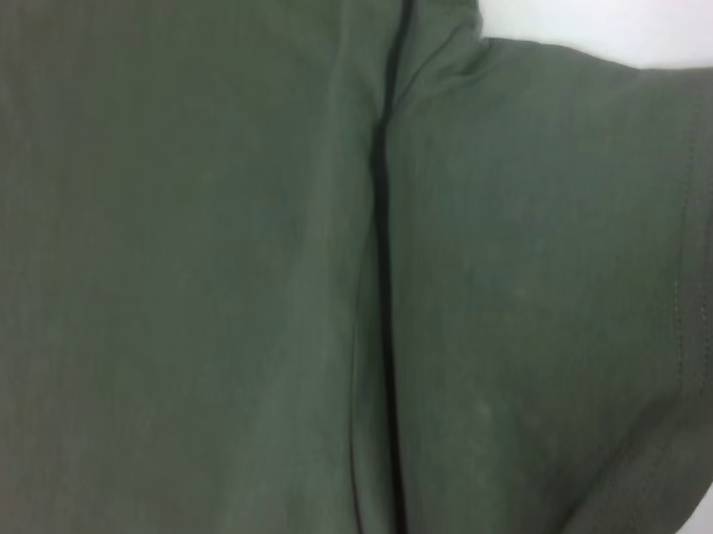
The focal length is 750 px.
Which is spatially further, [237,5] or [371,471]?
[237,5]

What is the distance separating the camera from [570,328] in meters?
0.197

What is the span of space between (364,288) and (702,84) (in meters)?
0.102

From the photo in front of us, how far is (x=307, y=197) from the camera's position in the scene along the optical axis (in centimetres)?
22.9

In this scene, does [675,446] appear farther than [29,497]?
No

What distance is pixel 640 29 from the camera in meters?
0.206

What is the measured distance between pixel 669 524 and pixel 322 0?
179mm

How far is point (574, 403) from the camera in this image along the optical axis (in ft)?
0.636

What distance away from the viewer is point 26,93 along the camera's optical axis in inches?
10.80

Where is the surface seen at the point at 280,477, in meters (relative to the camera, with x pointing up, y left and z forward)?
(-0.057, 0.021, 0.205)

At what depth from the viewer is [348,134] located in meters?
0.213

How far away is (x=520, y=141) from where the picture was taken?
208 millimetres

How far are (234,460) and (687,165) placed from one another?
0.151 meters

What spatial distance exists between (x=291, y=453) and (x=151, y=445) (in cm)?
5.6

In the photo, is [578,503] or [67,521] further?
[67,521]

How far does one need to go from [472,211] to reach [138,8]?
5.56 inches

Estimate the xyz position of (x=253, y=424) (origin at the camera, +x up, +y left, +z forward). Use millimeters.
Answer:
(-47, 31, 223)

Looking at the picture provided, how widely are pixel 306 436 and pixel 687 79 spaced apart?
13.7cm

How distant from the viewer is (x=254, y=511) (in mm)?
209

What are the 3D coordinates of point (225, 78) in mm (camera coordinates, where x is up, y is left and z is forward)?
(62, 43, 246)

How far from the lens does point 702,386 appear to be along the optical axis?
18.4 centimetres
